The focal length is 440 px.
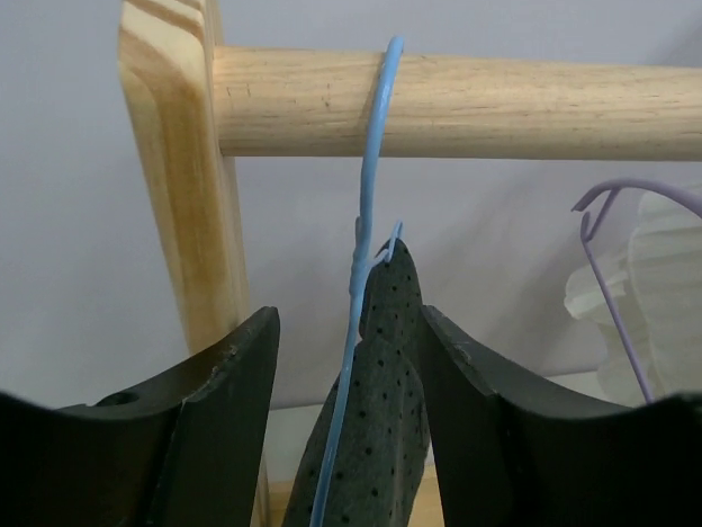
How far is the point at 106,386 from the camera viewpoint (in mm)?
560

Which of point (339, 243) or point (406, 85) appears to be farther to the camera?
point (339, 243)

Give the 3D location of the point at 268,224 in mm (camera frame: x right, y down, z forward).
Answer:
(-86, -40, 458)

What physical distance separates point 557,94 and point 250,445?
0.401ft

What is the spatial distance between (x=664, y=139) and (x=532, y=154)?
0.039 m

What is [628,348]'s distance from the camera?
0.463 metres

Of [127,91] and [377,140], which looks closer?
[127,91]

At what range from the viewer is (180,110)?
0.094 metres

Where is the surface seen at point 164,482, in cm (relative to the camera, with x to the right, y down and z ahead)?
(-2.7, 3.1, 6.2)

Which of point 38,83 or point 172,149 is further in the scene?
point 38,83

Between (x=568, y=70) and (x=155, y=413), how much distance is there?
0.128 m

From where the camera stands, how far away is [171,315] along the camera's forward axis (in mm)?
510

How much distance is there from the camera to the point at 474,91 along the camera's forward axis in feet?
0.372

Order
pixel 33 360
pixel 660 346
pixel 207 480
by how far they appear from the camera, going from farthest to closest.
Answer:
pixel 33 360, pixel 660 346, pixel 207 480

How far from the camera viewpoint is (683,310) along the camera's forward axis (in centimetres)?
40.6

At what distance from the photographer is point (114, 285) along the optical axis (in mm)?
466

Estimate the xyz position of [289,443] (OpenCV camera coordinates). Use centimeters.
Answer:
(-8.7, 25.5, 62.1)

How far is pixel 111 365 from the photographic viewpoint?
1.770 ft

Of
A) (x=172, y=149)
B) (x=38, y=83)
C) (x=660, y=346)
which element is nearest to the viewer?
(x=172, y=149)

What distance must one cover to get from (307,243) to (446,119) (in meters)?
0.378

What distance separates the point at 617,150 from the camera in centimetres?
12.7

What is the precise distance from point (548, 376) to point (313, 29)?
0.673 metres

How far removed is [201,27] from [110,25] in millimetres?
311
